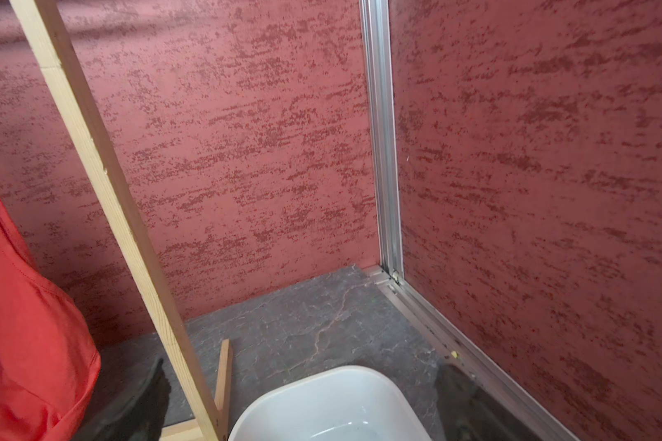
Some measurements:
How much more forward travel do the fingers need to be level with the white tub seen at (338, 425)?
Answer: Approximately 11.1 cm.
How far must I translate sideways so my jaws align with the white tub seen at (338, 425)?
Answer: Right 4.0 cm.
